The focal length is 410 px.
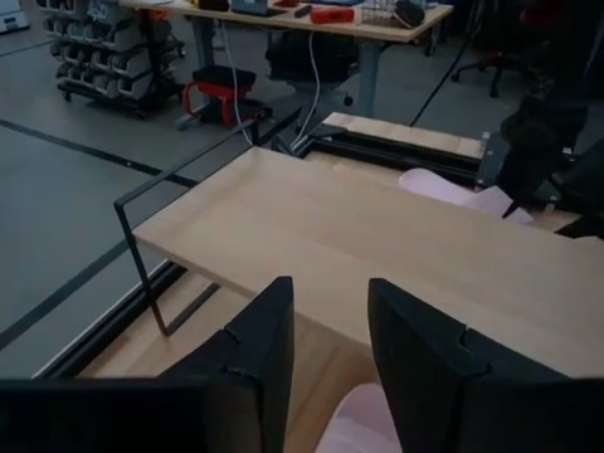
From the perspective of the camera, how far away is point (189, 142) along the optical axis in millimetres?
2825

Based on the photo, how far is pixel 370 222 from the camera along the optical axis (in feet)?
1.250

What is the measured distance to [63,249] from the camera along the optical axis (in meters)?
1.932

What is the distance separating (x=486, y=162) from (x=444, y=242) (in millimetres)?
405

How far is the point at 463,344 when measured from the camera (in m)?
0.069

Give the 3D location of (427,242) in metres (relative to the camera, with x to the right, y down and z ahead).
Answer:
(0.110, 0.014, 0.359)

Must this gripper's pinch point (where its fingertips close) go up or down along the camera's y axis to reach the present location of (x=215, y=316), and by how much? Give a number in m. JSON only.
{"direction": "down", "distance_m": 0.087}

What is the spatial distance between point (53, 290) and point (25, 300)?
108 mm

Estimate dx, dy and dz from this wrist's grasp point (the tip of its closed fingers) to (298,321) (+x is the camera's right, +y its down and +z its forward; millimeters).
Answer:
(-10, 50, 190)

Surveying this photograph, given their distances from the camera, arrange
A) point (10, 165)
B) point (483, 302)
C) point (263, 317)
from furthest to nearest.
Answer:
point (10, 165) > point (483, 302) > point (263, 317)

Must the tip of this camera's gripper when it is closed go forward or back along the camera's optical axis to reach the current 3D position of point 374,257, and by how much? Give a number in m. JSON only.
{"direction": "forward", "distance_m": 0.233}

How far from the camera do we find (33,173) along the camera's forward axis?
98.06 inches

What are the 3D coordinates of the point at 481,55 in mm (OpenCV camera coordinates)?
(1724, -1639, 3944)

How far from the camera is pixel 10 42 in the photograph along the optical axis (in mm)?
4604

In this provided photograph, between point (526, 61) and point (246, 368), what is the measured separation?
156.85 inches

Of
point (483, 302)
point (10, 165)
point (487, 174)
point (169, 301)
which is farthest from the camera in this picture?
point (10, 165)

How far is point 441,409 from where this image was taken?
2.61 inches

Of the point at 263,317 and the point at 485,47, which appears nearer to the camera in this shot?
the point at 263,317

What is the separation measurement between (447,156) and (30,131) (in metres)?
3.217

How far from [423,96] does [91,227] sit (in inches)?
106.42

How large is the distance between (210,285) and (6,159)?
2.831 m

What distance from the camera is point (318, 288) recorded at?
0.316 m

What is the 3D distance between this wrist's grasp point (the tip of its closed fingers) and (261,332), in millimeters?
39

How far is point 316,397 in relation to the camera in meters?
0.404

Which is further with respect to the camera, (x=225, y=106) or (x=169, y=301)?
(x=225, y=106)

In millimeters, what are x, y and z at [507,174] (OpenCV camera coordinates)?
(260, -66, 518)

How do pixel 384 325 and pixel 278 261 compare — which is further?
pixel 278 261
